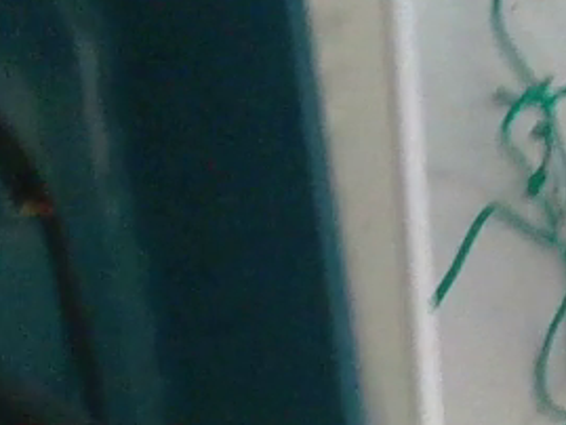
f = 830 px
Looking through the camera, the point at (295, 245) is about 16.9 centimeters away.
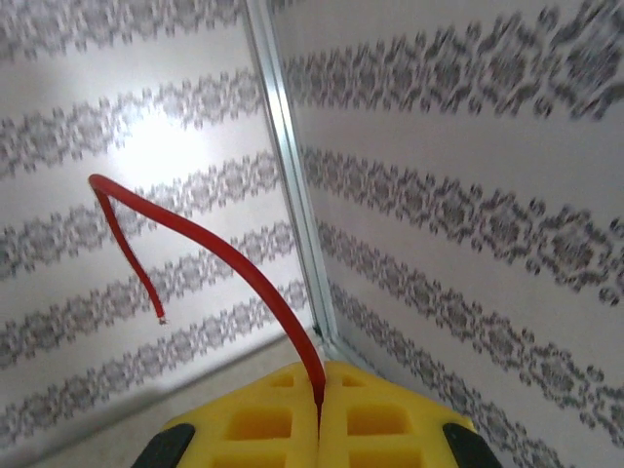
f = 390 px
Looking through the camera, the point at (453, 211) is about 38.8 centimeters away.
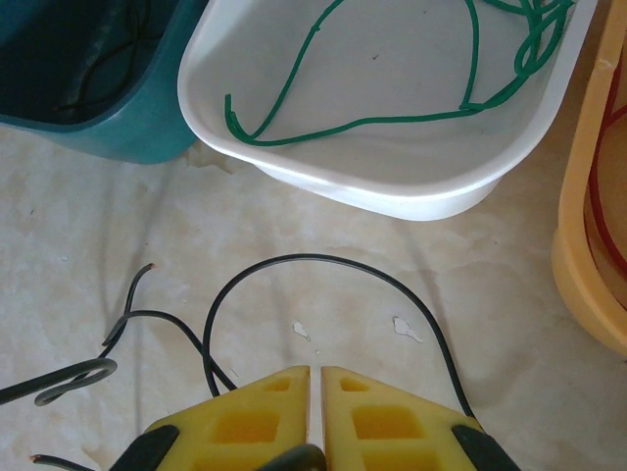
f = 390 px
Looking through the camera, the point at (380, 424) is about 7.1 centimeters away.
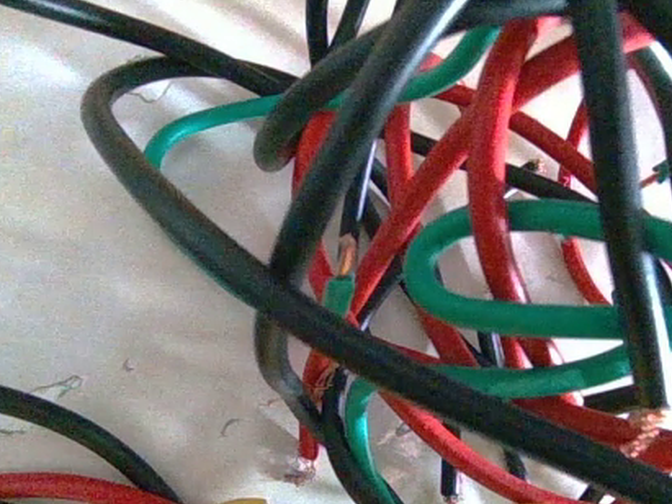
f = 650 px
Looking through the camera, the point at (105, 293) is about 9.5 centimeters away.
